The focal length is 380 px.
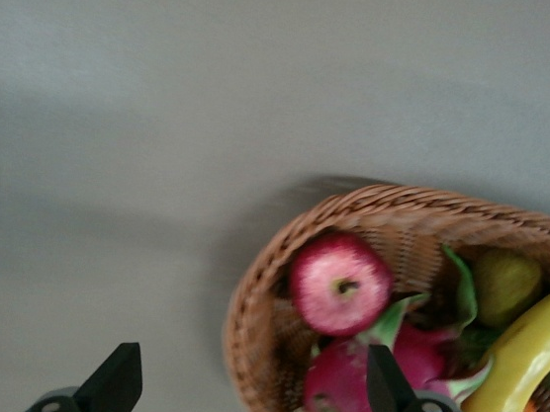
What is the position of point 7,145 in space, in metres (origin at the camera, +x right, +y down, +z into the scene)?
(-0.213, -0.048, 0.306)

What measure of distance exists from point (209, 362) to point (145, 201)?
0.16 m

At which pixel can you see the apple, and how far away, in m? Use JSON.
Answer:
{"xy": [339, 283], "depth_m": 0.251}

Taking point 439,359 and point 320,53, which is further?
point 320,53

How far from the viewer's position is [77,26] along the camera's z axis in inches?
11.48

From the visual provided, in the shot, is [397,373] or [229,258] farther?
[229,258]

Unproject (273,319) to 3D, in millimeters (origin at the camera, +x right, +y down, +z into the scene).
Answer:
(-1, 97, 322)

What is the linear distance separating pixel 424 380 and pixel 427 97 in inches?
8.63

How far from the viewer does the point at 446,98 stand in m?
0.32

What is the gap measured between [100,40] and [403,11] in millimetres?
233

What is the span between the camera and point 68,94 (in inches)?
11.84

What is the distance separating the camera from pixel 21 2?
0.29 m

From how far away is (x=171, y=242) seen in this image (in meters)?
0.33

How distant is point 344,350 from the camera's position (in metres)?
0.28

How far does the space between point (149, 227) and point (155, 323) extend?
90mm

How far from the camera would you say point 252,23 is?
0.30 m

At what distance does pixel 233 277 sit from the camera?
1.107 ft

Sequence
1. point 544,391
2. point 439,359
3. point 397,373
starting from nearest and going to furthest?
point 397,373 < point 439,359 < point 544,391

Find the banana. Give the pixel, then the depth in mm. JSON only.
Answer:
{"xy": [532, 351], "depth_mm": 270}
